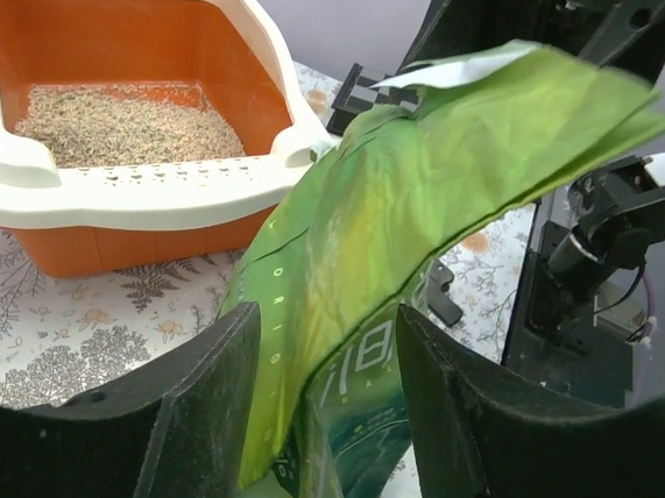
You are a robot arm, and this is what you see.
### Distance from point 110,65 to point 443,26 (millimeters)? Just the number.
466

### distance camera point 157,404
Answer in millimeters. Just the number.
68

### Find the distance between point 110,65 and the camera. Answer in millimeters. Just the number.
569

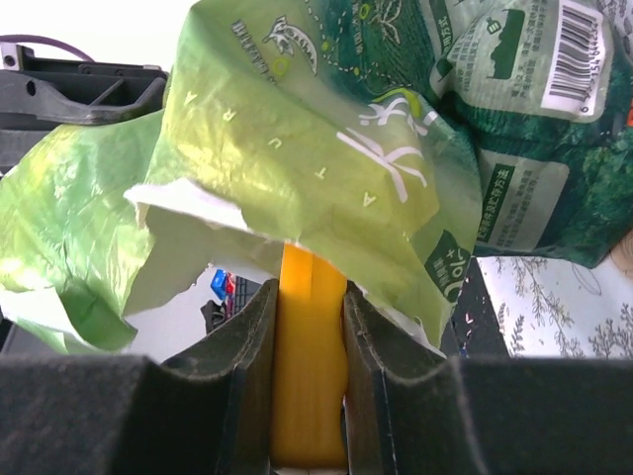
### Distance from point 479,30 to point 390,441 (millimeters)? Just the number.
149

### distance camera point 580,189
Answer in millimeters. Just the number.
146

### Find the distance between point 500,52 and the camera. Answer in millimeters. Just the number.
141

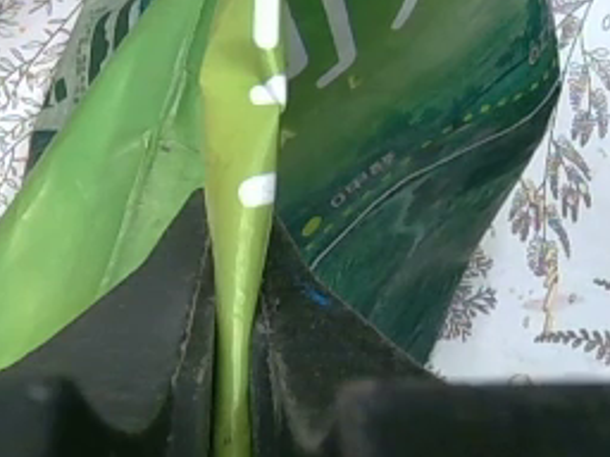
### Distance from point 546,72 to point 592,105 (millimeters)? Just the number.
137

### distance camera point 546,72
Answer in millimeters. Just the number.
196

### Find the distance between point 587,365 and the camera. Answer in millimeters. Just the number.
301

